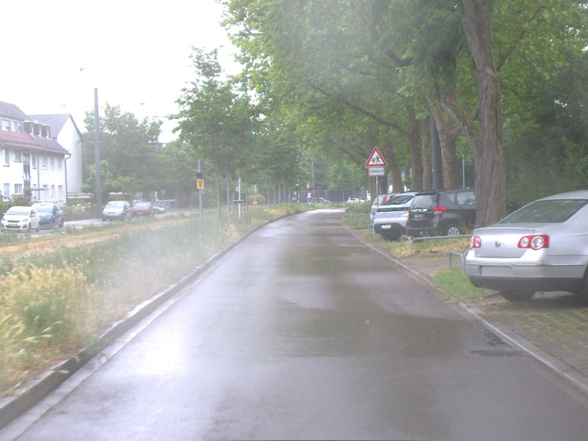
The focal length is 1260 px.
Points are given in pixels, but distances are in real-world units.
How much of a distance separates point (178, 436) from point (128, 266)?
13.4 m

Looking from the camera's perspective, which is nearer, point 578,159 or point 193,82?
point 578,159

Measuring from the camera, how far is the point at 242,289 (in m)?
20.6

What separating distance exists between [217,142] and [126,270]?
2734 centimetres

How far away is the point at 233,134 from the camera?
4816 centimetres

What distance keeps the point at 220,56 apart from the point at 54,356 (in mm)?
38296

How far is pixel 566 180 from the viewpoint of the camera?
4528cm

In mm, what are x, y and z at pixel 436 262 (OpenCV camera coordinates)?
(3102, 913, 27476)

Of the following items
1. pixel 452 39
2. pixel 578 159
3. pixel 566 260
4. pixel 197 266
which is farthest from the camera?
pixel 578 159

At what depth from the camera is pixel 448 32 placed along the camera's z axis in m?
33.9

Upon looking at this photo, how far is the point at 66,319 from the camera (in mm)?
11648

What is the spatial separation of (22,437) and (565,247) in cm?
929

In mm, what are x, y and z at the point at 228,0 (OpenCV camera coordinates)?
(-2559, -8568, 49428)

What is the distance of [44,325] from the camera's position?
1134 cm

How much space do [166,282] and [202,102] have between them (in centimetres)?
2927

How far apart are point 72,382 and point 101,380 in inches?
11.8

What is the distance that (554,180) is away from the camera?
153 ft

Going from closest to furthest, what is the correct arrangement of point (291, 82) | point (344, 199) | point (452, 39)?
point (452, 39)
point (344, 199)
point (291, 82)

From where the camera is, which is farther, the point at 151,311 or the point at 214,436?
the point at 151,311

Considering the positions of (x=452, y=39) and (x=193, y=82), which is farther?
(x=193, y=82)

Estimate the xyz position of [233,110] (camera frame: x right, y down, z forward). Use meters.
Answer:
(-2.32, -4.18, 48.25)

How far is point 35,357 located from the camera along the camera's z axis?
34.1 feet

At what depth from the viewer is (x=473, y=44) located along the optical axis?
33481mm
